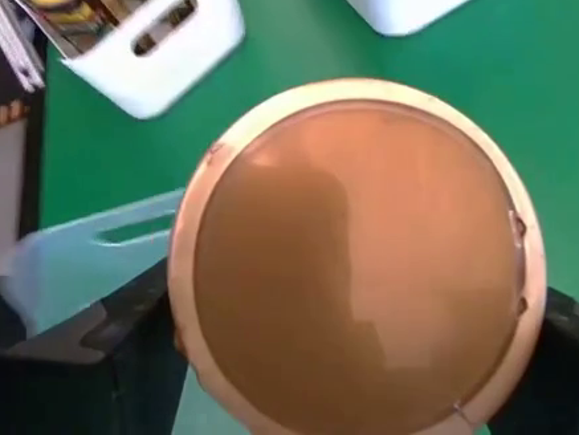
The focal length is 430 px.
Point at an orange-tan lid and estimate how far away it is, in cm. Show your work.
Location: (358, 264)
Edge pixels: (170, 257), (543, 257)
Size in pixels = 543 - 170 = 373 px
Real size ≈ 6.1 cm
Distance = focal length · real size / size in pixels = 430 · 6.1 / 373 = 7.0 cm
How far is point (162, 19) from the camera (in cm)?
32.9
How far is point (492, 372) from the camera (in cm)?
6.7
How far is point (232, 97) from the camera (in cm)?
33.8
